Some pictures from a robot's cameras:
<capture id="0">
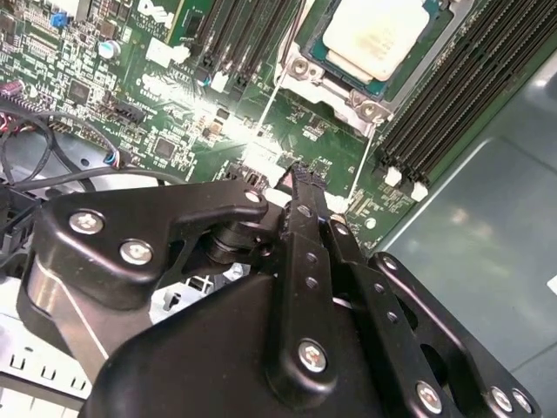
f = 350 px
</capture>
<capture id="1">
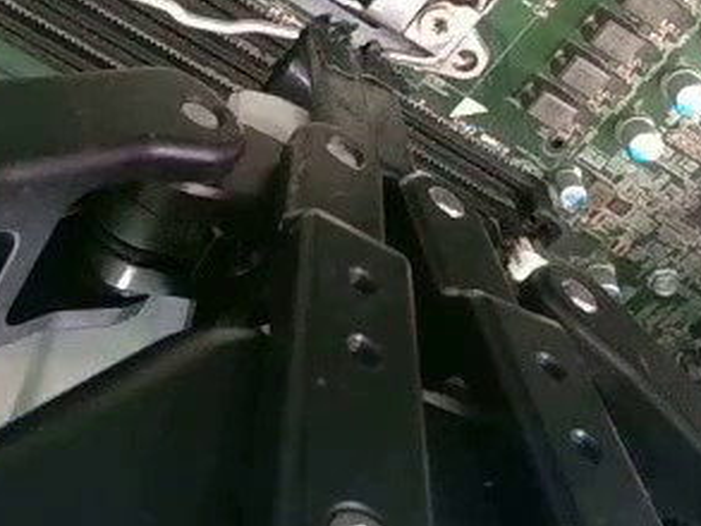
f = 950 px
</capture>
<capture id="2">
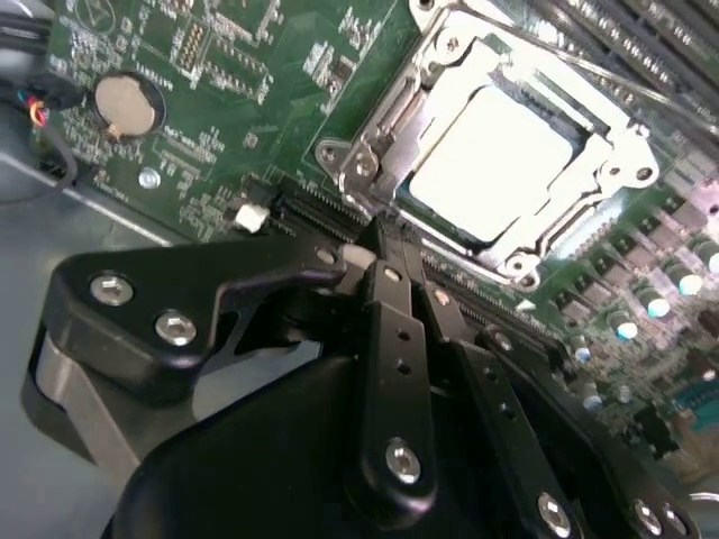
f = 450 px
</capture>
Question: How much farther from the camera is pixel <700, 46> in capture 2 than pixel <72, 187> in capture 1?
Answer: 37 millimetres

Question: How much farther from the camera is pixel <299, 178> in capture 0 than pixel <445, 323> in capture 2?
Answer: 43 millimetres

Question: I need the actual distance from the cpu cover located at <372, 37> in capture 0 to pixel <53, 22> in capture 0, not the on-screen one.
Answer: 166 millimetres

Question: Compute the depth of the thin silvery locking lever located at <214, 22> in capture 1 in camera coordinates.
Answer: 204 millimetres

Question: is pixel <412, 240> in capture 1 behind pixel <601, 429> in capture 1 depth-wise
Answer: yes

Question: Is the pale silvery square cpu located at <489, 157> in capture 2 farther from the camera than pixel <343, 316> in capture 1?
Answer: yes

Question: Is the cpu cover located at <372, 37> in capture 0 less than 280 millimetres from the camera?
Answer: yes

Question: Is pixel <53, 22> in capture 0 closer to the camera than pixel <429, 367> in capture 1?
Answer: no

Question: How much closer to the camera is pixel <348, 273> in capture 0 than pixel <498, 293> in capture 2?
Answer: 84 millimetres

